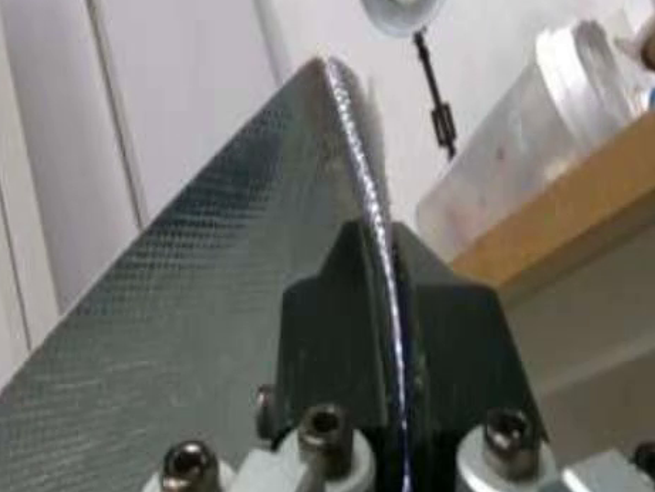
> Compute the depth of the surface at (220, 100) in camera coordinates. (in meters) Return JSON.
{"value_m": 1.648}
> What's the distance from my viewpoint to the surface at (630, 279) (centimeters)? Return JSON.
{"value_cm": 37.7}
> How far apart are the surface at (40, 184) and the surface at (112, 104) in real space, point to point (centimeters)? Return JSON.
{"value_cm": 20.2}
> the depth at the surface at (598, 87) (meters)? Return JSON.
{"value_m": 0.423}
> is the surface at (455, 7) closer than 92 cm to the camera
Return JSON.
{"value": false}
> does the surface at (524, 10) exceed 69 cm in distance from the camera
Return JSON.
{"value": true}
